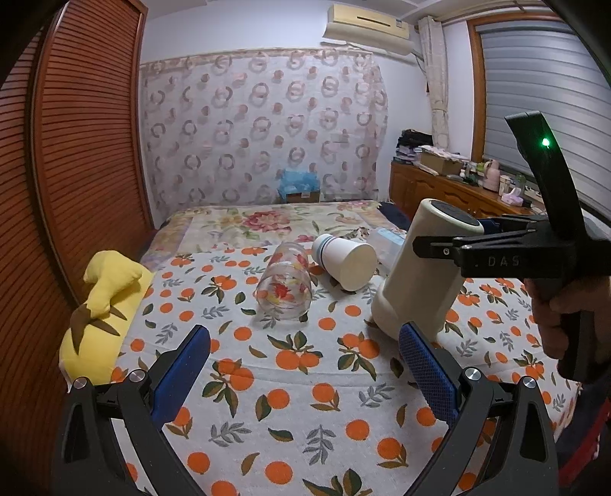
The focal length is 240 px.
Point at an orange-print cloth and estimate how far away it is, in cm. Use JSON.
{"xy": [293, 407], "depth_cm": 18.2}
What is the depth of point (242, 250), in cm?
43.1
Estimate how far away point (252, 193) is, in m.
2.12
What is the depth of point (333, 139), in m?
1.99
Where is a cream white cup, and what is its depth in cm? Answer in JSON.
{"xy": [351, 262], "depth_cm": 30.5}
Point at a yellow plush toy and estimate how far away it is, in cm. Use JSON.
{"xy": [111, 298], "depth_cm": 40.4}
